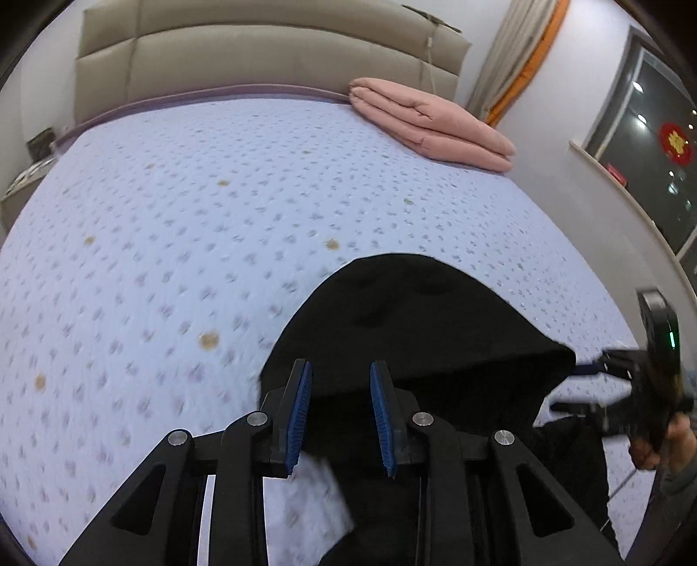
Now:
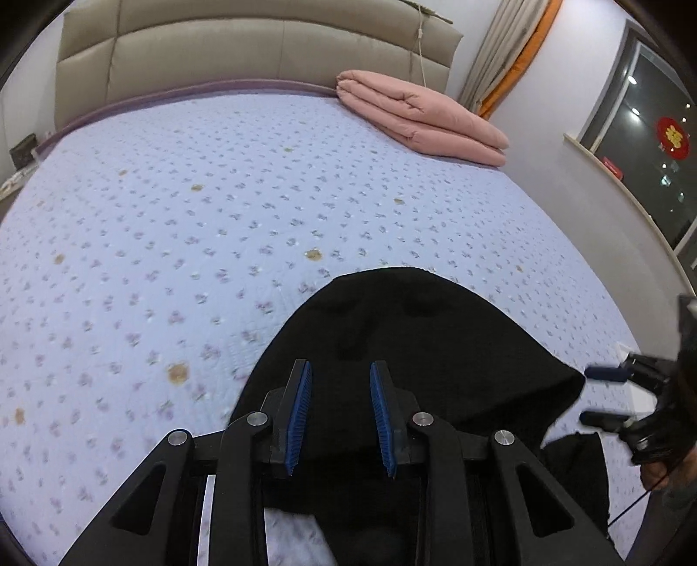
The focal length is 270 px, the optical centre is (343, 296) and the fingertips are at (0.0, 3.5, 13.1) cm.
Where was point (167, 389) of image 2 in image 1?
[198, 355]
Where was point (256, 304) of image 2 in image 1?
[281, 284]
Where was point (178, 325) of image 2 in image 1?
[209, 299]
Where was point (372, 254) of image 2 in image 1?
[384, 247]
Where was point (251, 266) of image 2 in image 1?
[276, 252]
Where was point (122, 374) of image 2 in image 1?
[152, 342]
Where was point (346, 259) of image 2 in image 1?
[361, 250]
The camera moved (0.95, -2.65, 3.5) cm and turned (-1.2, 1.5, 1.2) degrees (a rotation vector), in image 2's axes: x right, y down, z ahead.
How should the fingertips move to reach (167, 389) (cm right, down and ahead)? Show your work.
Match in image 1: (198, 355)
Lens distortion: too large to triangulate
Depth ≈ 18.6 cm
Right of the camera ≈ -15.2 cm
Down from the camera ≈ 8.1 cm
From the fingertips = (right, down, depth) - fingertips = (-15.2, 8.1, 18.6) - (0.0, 3.5, 13.1) = (-15.2, 4.6, 5.5) cm
Would closing now pinch that exact spot? no
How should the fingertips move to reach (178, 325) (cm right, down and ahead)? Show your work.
Match in image 1: (209, 299)
Lens distortion: too large to triangulate
Depth ≈ 22.4 cm
Right of the camera ≈ -15.9 cm
Down from the camera ≈ 2.8 cm
From the fingertips = (right, down, depth) - fingertips = (-15.9, 2.8, 22.4) - (0.0, 3.5, 13.1) = (-15.9, -0.7, 9.3) cm
Would closing now pinch that exact spot? no
